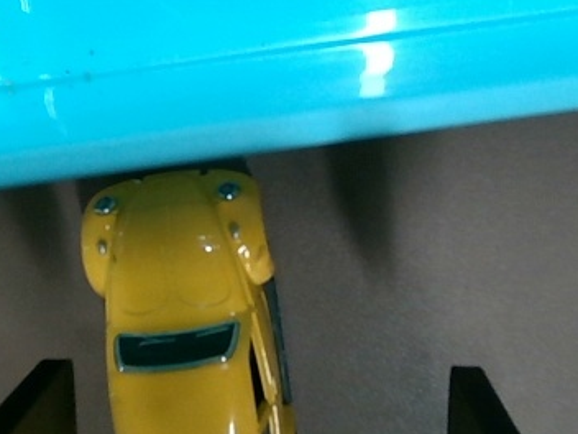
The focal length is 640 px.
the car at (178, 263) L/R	left
